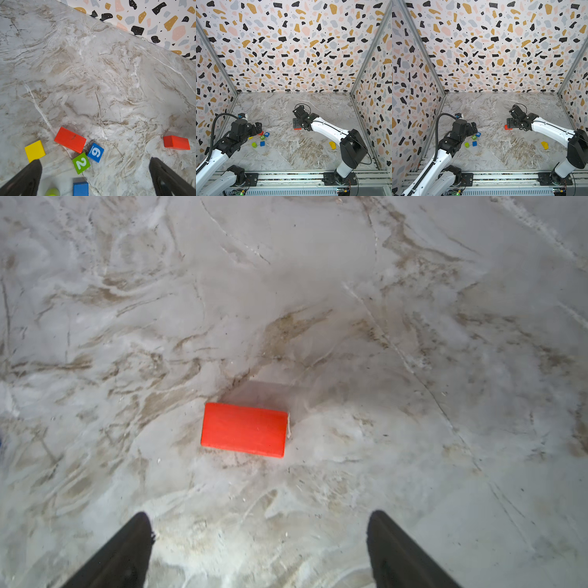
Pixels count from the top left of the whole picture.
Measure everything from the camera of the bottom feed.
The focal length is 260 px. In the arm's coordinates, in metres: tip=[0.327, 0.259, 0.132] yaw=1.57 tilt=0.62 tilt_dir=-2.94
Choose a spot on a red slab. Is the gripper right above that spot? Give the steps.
Red slab: at (243, 429)
Going straight down, the gripper lands at: (278, 464)
Error right in the picture ≈ -0.022 m
Error up in the picture ≈ 0.027 m
Picture right, in the arm's axes = (cos(yaw), sin(yaw)) = (cos(1.57), sin(1.57)) = (0.001, 1.000)
Picture up, in the arm's axes = (-sin(yaw), cos(yaw)) = (-1.000, 0.001)
Move = error right × picture right + error up × picture up = -0.022 × (0.001, 1.000) + 0.027 × (-1.000, 0.001) = (-0.027, -0.022) m
New position = tip + move = (0.327, 0.259) + (-0.027, -0.022) = (0.300, 0.237) m
Distance to move = √((-0.027)² + (-0.022)²) = 0.035 m
Lined up (within 0.02 m)? 0.035 ≥ 0.02, so no
